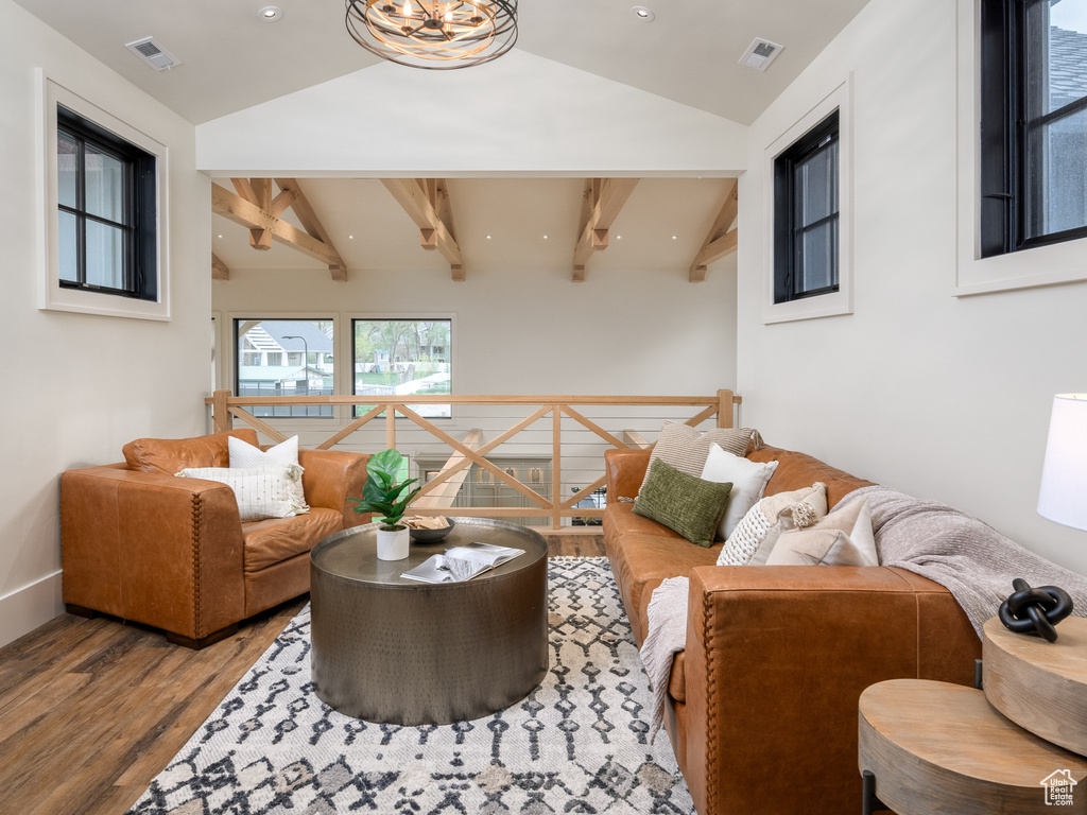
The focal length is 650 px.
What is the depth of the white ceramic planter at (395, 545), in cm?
231.6
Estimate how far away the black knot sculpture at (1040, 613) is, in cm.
114.3
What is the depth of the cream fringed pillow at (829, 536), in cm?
165.0
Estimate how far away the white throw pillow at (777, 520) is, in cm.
202.7
